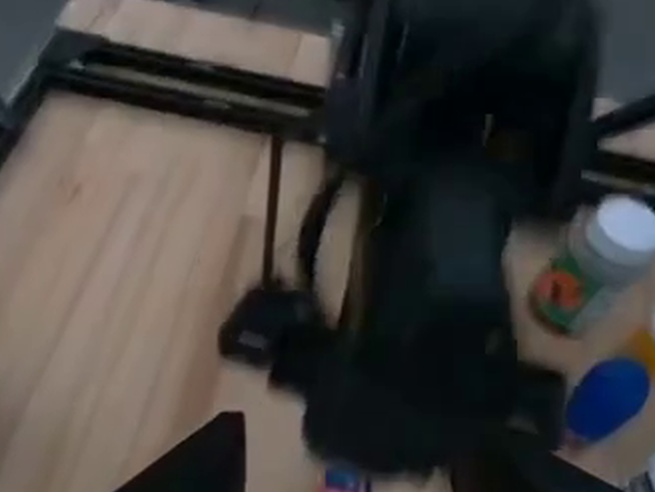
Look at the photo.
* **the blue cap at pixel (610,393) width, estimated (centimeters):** 4
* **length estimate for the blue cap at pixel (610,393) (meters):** 0.06
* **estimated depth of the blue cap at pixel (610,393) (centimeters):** 42
